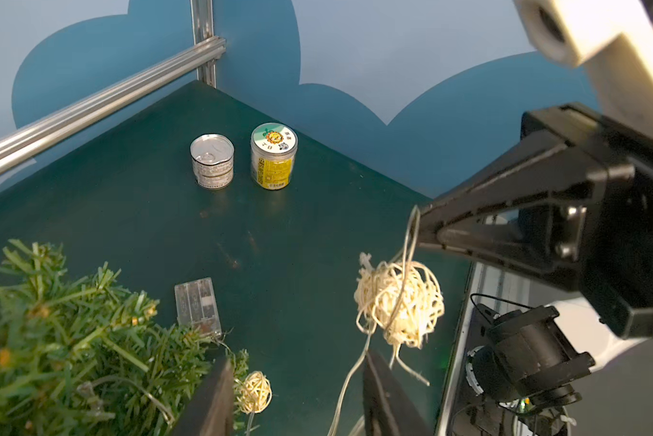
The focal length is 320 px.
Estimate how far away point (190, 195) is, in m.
0.556
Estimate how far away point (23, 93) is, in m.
0.503
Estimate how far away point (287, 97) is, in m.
0.752
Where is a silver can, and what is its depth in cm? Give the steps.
Pixel: (211, 147)
Endpoints: (212, 134), (212, 188)
Size in the image = 188 - 134 = 54 px
Physical size ≈ 9.0 cm
Depth = focal length * physical size / size in the image = 320 * 9.0 / 54 = 53.3 cm
